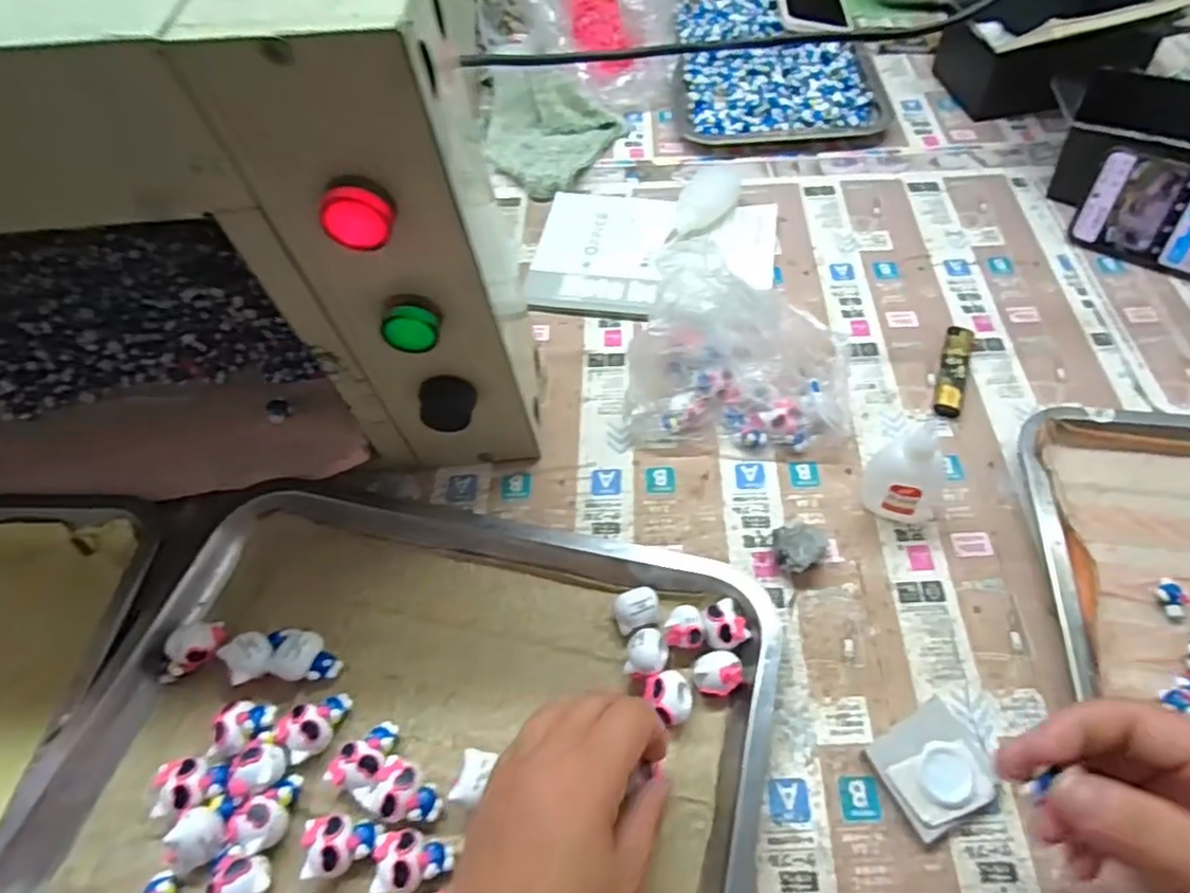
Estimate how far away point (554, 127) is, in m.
0.65
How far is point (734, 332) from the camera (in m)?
0.41
